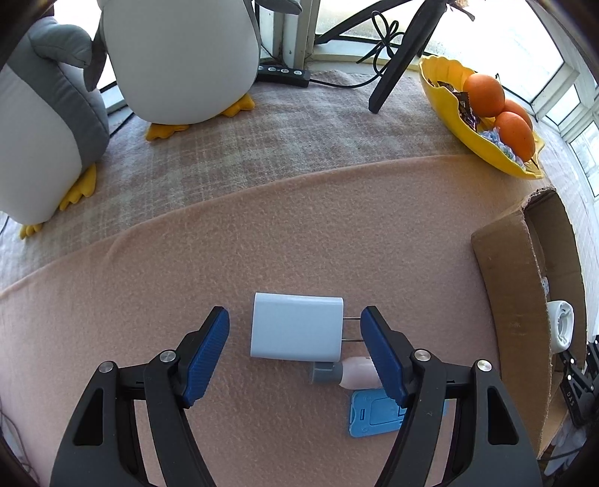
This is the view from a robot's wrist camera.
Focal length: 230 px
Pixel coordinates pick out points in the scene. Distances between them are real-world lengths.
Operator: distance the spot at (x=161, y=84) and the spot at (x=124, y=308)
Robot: About 0.163 metres
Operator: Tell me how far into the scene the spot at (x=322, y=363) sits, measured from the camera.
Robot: About 0.113 metres
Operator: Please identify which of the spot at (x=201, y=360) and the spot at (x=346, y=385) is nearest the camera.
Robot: The spot at (x=201, y=360)
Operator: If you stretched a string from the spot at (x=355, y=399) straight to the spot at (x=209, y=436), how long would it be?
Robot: About 0.097 metres
